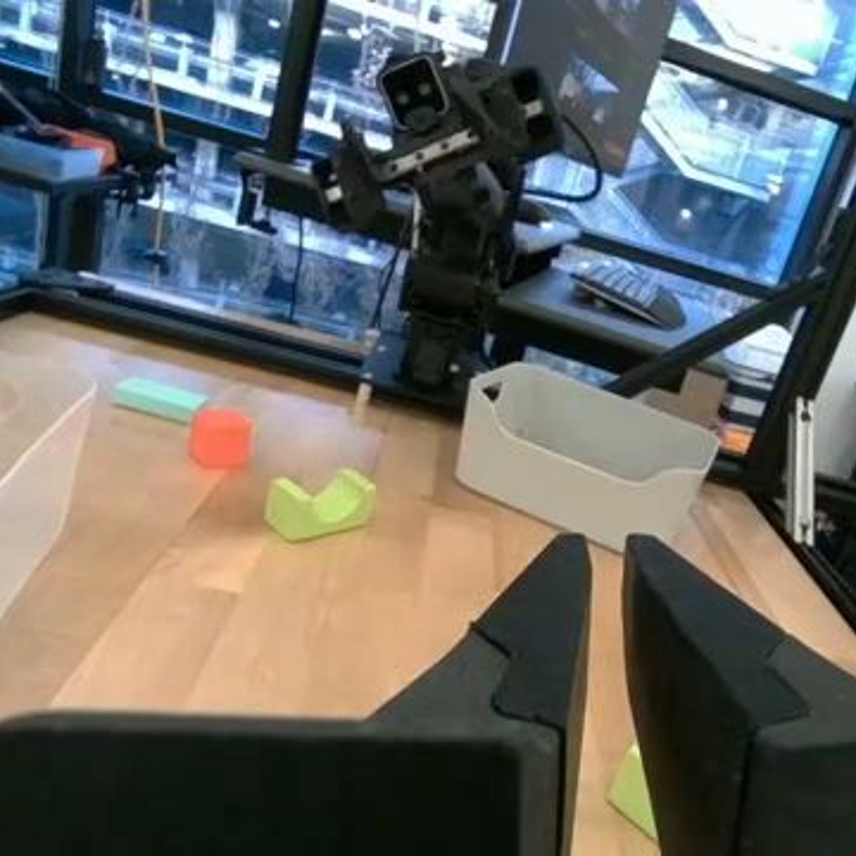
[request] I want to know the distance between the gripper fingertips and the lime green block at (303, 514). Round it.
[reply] 0.40 metres.
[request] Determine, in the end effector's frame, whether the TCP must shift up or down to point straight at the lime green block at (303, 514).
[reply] Down.
